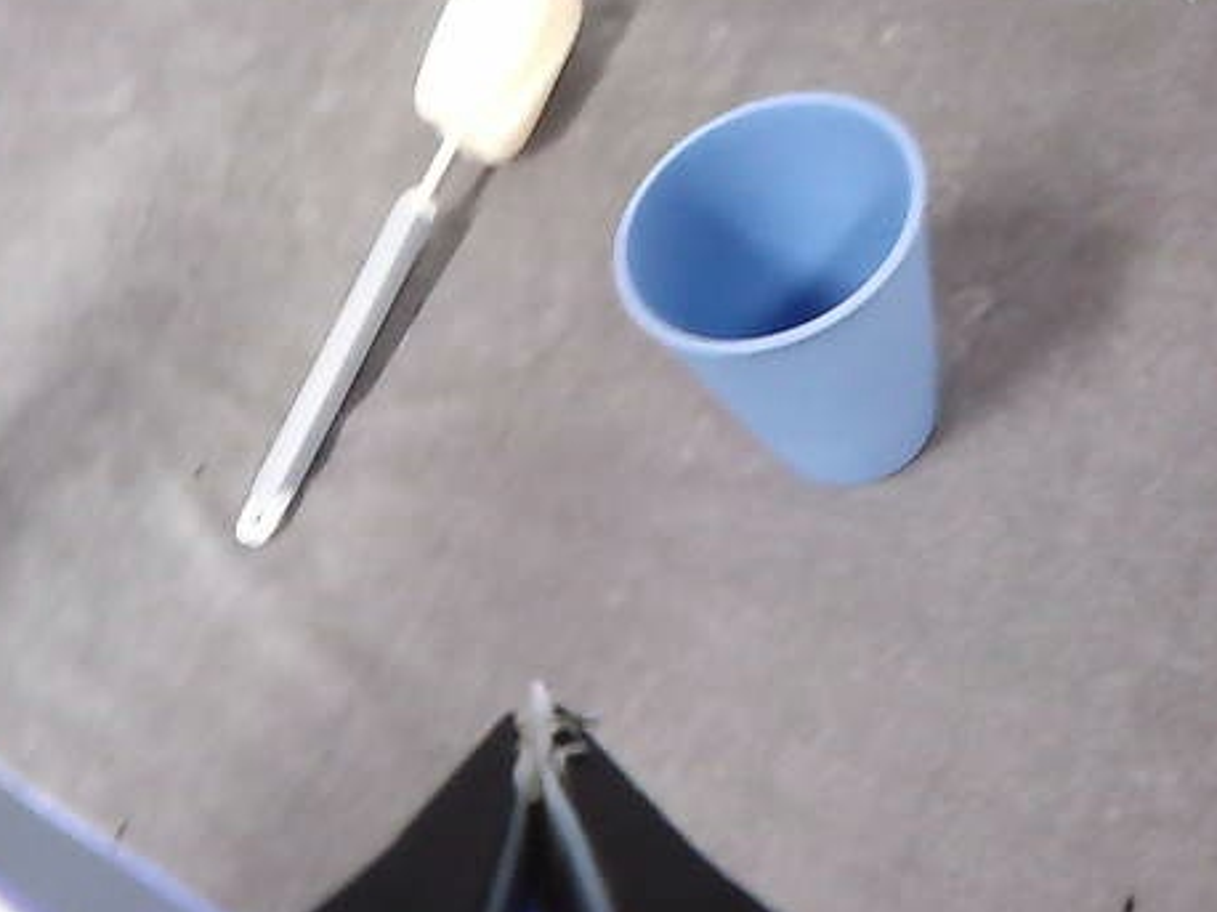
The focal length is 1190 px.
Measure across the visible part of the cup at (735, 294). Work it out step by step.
True size ≈ 7.9 cm
Endpoints: (621, 302), (932, 281)
Apparent size = √((932 - 621)² + (302 - 281)²) = 312 px
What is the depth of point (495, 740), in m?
0.120
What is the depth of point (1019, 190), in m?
0.409
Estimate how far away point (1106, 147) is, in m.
0.401
